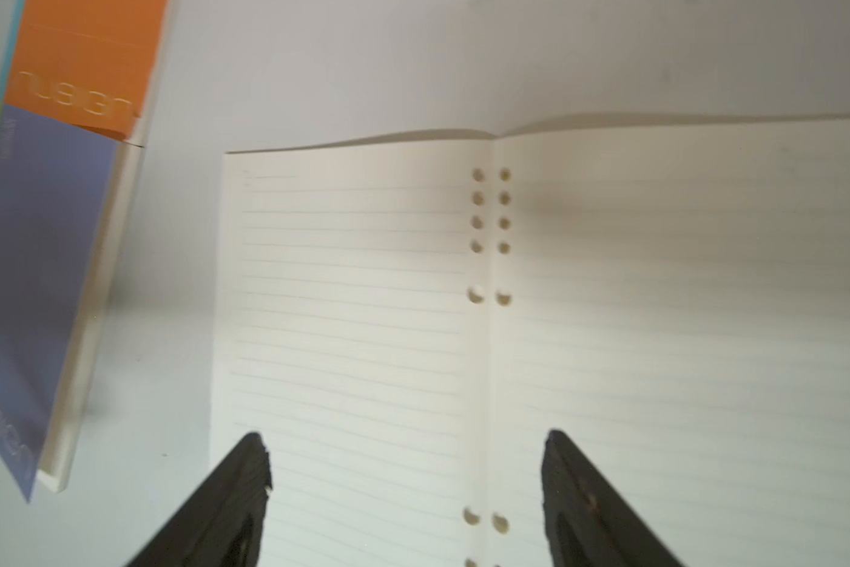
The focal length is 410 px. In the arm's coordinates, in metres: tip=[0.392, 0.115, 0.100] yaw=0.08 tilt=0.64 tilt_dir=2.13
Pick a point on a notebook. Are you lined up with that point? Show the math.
Notebook: at (693, 294)
Where the gripper would land if it went straight down: (459, 371)
Offset right in the image ≈ 0.090 m
Offset up in the image ≈ 0.034 m
Image right, in the arm's axes = (cos(yaw), sin(yaw)) = (cos(0.08), sin(0.08)) = (0.997, 0.080)
Image up, in the arm's axes = (-sin(yaw), cos(yaw)) = (-0.080, 0.997)
Move = offset right · image right + offset up · image up = 0.090 · (0.997, 0.080) + 0.034 · (-0.080, 0.997) = (0.087, 0.041) m
Goal = tip + move = (0.392, 0.115) + (0.087, 0.041) = (0.479, 0.156) m
Distance to move = √(0.087² + 0.041²) = 0.096 m
Lined up (within 0.02 m)? 0.096 ≥ 0.02, so no
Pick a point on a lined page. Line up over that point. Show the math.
Lined page: at (353, 329)
Where the gripper would land if it went straight down: (459, 371)
Offset right in the image ≈ -0.051 m
Offset up in the image ≈ 0.014 m
Image right, in the arm's axes = (cos(yaw), sin(yaw)) = (cos(0.08), sin(0.08)) = (0.997, 0.080)
Image up, in the arm's axes = (-sin(yaw), cos(yaw)) = (-0.080, 0.997)
Move = offset right · image right + offset up · image up = -0.051 · (0.997, 0.080) + 0.014 · (-0.080, 0.997) = (-0.052, 0.010) m
Goal = tip + move = (0.392, 0.115) + (-0.052, 0.010) = (0.340, 0.125) m
Distance to move = √((-0.052)² + 0.010²) = 0.053 m
Lined up already (within 0.02 m)? 0.053 ≥ 0.02, so no
